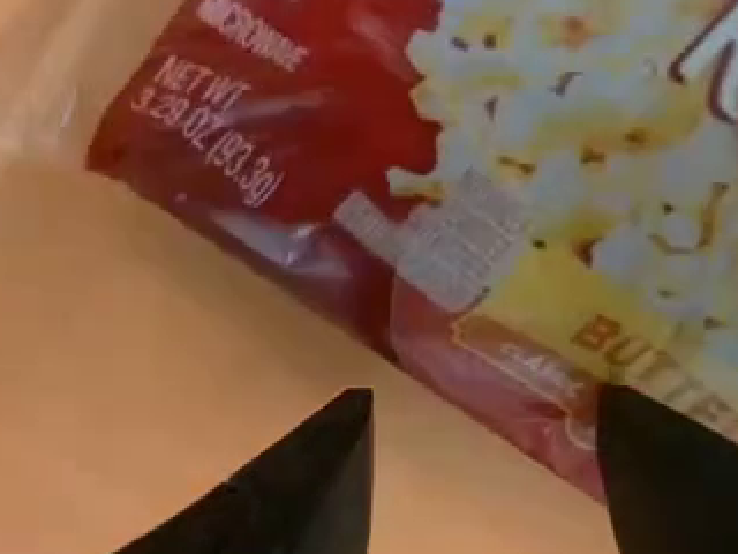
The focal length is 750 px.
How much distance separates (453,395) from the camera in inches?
4.01

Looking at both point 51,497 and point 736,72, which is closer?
point 736,72

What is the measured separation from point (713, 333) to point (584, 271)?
2.0cm

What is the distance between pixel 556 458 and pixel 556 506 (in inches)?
0.83

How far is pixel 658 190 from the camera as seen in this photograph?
91 mm

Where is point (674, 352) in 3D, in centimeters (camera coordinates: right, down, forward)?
(4.2, 1.0, 9.9)

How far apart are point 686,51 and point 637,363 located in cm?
4.1

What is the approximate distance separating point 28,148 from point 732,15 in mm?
88

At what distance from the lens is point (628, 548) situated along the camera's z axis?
0.092 metres

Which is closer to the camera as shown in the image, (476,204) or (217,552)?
(217,552)

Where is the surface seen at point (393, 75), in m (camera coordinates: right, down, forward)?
(0.003, -0.024, 0.088)

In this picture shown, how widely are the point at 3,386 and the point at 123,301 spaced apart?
0.023m

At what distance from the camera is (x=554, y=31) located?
0.086m

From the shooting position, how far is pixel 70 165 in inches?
3.91

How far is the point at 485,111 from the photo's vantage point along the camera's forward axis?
0.089m

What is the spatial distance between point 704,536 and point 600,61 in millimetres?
54

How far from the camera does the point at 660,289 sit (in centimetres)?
9.6

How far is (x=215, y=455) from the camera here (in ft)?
0.384

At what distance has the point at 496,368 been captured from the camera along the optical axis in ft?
0.330

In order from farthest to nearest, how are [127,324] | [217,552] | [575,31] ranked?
[127,324]
[575,31]
[217,552]

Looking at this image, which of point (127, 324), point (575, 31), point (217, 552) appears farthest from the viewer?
point (127, 324)

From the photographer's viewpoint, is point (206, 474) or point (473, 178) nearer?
point (473, 178)

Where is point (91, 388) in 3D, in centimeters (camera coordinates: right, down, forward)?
(-4.1, 1.6, 11.2)
